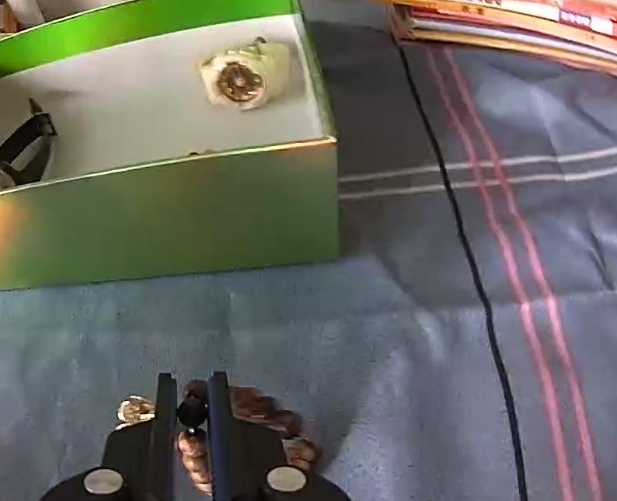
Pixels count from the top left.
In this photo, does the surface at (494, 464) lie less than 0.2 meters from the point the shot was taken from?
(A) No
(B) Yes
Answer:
B
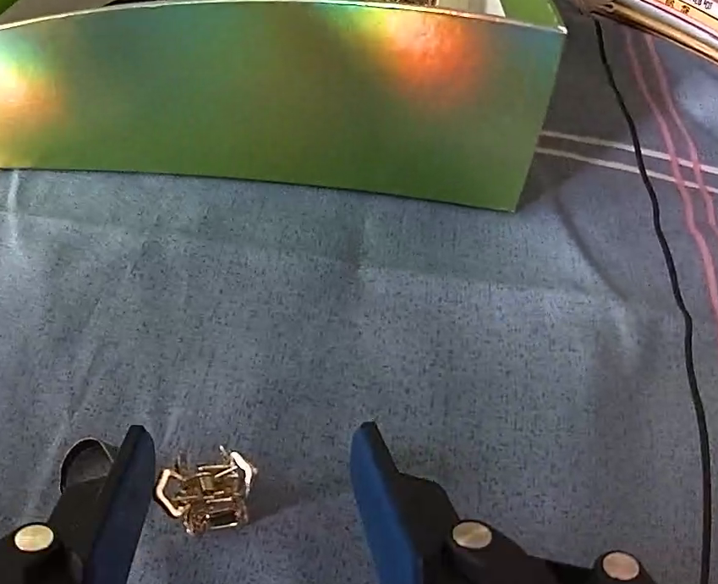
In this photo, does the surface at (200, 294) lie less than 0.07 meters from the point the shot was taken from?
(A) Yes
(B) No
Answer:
B
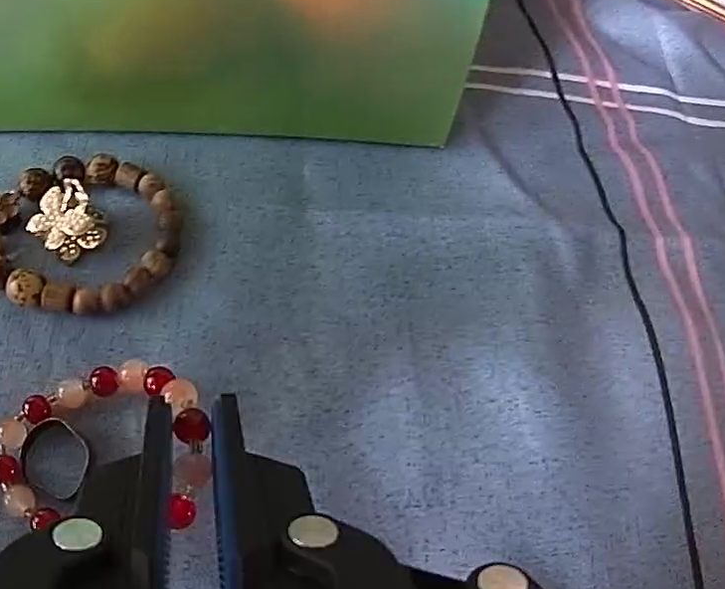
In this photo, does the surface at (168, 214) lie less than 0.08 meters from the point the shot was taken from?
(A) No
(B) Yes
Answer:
A
